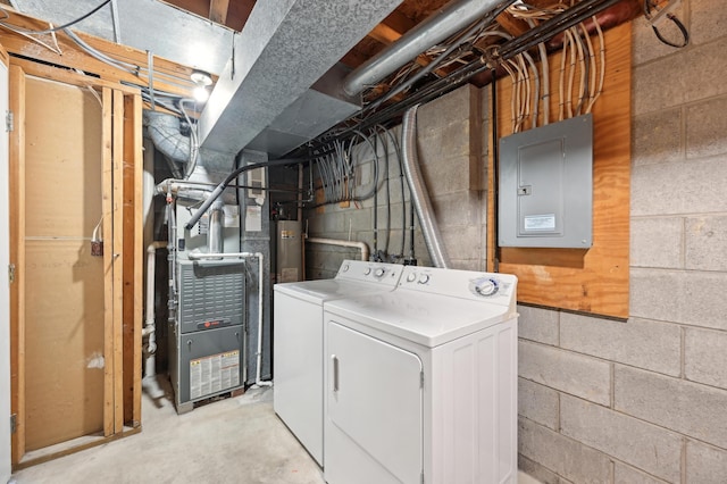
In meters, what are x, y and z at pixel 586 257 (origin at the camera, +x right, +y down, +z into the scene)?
(1.09, 0.08, 1.41)

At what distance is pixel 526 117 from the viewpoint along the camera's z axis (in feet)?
5.29

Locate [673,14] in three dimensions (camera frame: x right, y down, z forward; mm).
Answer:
(1255, -923, 1171)

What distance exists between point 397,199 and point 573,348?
1.52m

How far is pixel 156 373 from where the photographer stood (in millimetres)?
2973

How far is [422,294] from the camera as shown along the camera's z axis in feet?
5.83

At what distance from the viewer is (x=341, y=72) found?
1862 mm

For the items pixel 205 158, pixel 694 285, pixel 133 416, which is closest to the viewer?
pixel 694 285

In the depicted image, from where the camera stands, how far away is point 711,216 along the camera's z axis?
3.66 ft

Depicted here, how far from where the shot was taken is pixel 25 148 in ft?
5.85

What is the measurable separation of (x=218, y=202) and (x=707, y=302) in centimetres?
307

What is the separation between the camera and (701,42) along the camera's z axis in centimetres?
114

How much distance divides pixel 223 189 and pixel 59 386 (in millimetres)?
1712

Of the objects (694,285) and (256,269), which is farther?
(256,269)

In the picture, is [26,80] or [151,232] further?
[151,232]

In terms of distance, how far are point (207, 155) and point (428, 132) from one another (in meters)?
1.90

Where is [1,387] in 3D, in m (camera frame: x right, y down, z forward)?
(-1.85, 0.74, 1.47)

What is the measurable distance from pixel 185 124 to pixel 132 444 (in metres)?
2.44

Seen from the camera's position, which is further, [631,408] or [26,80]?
[26,80]

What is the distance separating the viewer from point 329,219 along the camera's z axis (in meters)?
3.21

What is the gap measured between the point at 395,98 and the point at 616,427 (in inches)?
93.0

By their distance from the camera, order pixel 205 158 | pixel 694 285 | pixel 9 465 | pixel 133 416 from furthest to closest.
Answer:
pixel 205 158 → pixel 133 416 → pixel 9 465 → pixel 694 285

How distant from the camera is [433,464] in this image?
107 centimetres
